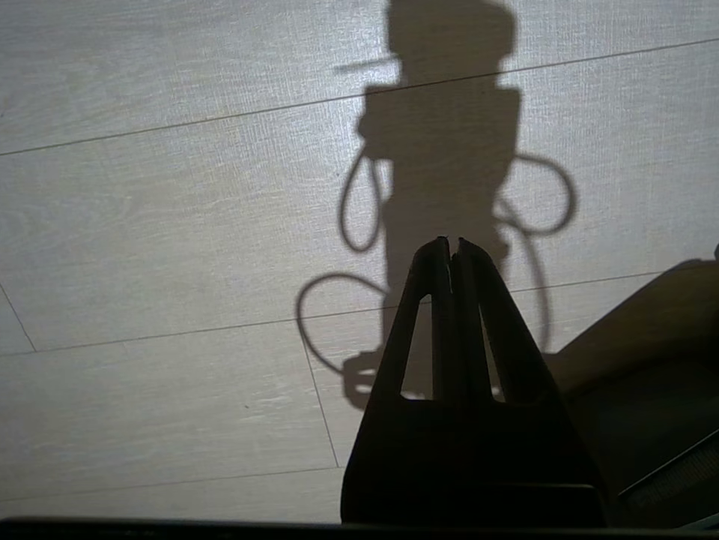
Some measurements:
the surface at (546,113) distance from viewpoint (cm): 39
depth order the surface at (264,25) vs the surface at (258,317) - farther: surface at (258,317)
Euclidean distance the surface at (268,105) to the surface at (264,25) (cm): 6
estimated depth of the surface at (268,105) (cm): 42
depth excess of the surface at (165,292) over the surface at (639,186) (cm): 9
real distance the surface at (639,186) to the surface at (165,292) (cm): 45
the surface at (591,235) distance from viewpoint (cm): 43
